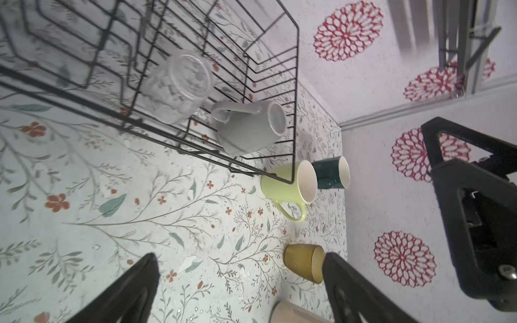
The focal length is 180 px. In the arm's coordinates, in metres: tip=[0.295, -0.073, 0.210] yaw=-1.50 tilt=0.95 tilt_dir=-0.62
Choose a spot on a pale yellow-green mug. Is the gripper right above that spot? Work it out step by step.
Pale yellow-green mug: at (299, 193)
Going straight down, the gripper lands at: (138, 227)
Error right in the image ≈ 0.246 m
Error up in the image ≈ 0.044 m
Image right, in the arm's axes = (cos(yaw), sin(yaw)) = (cos(-1.50), sin(-1.50)) = (0.071, -0.997)
Image up, in the arm's axes = (-sin(yaw), cos(yaw)) = (0.997, 0.071)
Move = error right × image right + error up × image up = 0.246 × (0.071, -0.997) + 0.044 × (0.997, 0.071) = (0.061, -0.242) m
Goal = tip + move = (0.295, -0.073) + (0.061, -0.242) = (0.356, -0.315) m
Length of the move = √(0.061² + (-0.242)²) = 0.250 m
Lined up (within 0.02 m)? 0.250 ≥ 0.02, so no
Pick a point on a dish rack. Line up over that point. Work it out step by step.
Dish rack: at (122, 31)
Going straight down, the gripper lands at: (138, 227)
Error right in the image ≈ -0.049 m
Error up in the image ≈ 0.258 m
Image right, in the arm's axes = (cos(yaw), sin(yaw)) = (cos(-1.50), sin(-1.50)) = (0.071, -0.997)
Image up, in the arm's axes = (-sin(yaw), cos(yaw)) = (0.997, 0.071)
Move = error right × image right + error up × image up = -0.049 × (0.071, -0.997) + 0.258 × (0.997, 0.071) = (0.254, 0.067) m
Goal = tip + move = (0.295, -0.073) + (0.254, 0.067) = (0.549, -0.006) m
Length of the move = √(0.254² + 0.067²) = 0.263 m
Already lined up (within 0.02 m)? 0.263 ≥ 0.02, so no
